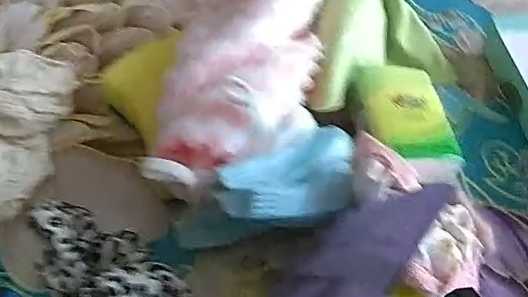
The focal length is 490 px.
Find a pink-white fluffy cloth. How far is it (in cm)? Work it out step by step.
Location: (247, 57)
Endpoints: (176, 50), (307, 88)
Size in pixels = √((307 − 176)² + (88 − 50)²) = 136 px
True size ≈ 6.7 cm
Depth = focal length × true size ÷ size in pixels = 490 × 6.7 ÷ 136 = 24.1 cm
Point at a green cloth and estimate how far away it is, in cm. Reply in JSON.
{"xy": [369, 25], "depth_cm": 26.9}
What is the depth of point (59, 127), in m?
0.288
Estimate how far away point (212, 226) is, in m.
0.216
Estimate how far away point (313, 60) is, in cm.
23.9
